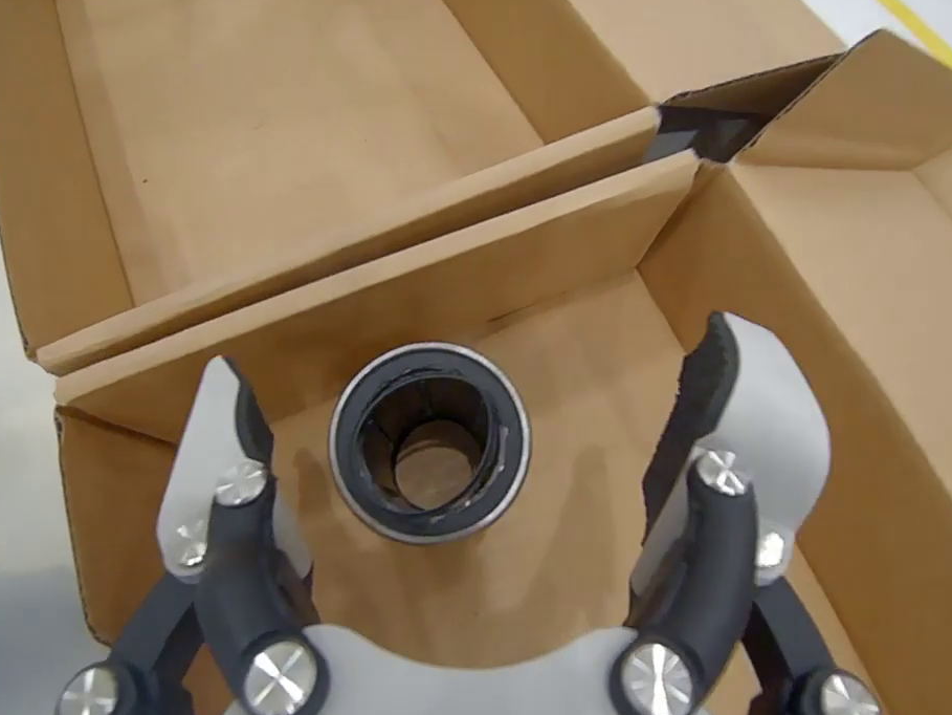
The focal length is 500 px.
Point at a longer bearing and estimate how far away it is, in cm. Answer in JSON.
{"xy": [418, 397], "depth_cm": 14.7}
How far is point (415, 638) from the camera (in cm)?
17.2
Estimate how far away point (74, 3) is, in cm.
26.8
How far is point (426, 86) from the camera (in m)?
0.26
